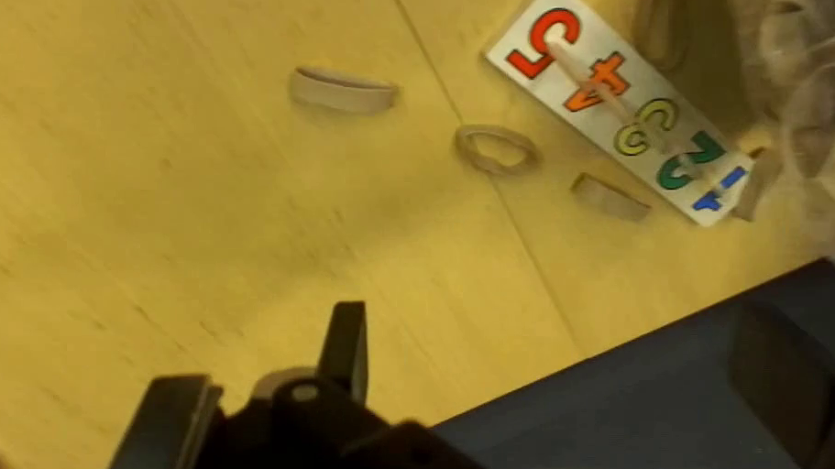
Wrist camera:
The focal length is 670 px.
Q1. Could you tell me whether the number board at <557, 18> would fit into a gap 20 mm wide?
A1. no

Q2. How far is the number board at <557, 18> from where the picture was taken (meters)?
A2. 0.358 m

